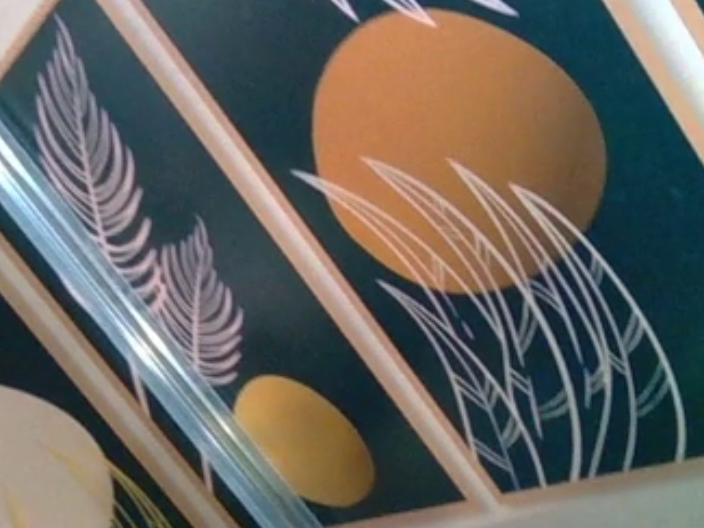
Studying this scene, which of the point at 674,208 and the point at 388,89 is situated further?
the point at 388,89

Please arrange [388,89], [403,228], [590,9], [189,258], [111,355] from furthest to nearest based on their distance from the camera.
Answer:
[111,355] > [189,258] > [403,228] > [388,89] > [590,9]

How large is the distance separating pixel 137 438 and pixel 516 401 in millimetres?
410

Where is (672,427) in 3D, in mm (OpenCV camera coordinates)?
(250, 130, 692)

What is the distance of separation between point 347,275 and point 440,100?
193 millimetres

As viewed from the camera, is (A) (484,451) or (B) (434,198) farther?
(A) (484,451)

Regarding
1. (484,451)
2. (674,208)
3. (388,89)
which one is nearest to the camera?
(674,208)

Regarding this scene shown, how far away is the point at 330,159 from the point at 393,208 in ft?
0.216

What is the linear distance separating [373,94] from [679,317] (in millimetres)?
276

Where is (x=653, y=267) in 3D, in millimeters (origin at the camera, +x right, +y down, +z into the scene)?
(211, 4, 633)

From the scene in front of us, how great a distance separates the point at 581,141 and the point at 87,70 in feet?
1.477

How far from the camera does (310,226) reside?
762 mm

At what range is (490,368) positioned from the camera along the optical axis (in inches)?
29.46

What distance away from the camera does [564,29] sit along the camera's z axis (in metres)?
0.580

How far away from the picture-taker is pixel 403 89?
2.145 ft

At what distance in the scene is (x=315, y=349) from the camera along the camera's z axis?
0.840 metres

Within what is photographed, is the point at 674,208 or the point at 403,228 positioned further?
the point at 403,228

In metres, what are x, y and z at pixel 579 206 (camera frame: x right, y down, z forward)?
(0.159, -0.039, 0.635)

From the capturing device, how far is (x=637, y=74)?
1.878 feet

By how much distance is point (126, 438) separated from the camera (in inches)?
35.21

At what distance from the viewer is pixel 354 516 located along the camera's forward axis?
946mm

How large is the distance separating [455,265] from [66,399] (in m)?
0.434

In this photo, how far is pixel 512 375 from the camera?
2.431ft
